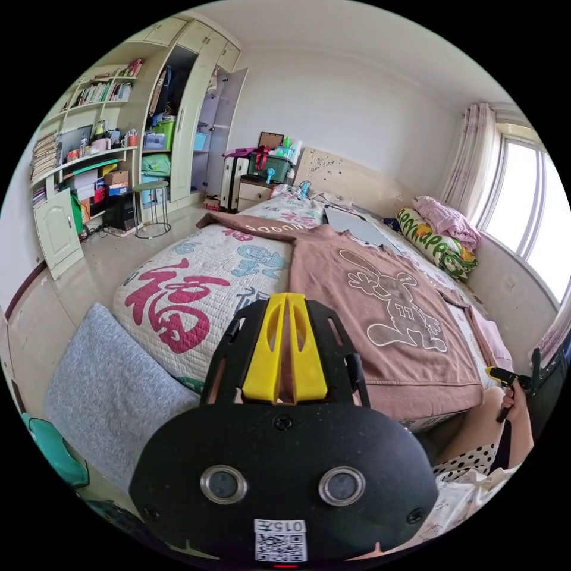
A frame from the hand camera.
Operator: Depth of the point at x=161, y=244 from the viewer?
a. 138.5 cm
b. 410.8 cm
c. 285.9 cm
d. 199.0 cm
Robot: a. 138.5 cm
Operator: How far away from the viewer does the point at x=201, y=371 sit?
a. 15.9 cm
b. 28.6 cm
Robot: b. 28.6 cm
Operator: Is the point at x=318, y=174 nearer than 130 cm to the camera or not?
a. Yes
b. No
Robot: b. No
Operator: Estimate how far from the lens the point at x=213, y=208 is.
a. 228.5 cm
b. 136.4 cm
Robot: a. 228.5 cm
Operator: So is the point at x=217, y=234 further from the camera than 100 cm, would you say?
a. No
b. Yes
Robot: a. No
